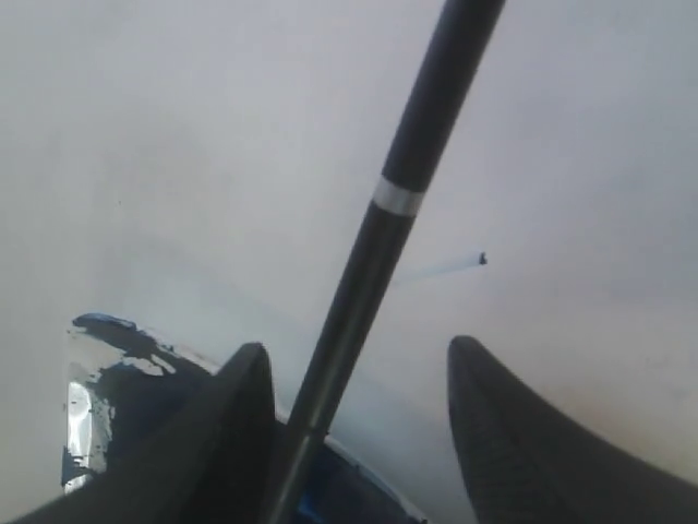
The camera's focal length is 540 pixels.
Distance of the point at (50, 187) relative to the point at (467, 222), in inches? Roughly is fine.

Somewhere around 8 inches.

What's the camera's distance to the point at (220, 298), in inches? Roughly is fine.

About 8 inches from the camera.

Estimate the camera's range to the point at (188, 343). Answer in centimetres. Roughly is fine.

That's 21 centimetres.

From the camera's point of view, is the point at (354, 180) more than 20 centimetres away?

Nope.

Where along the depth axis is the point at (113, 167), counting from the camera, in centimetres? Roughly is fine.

I'd say 21 centimetres.

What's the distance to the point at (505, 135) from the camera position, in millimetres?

Depth: 126 millimetres.

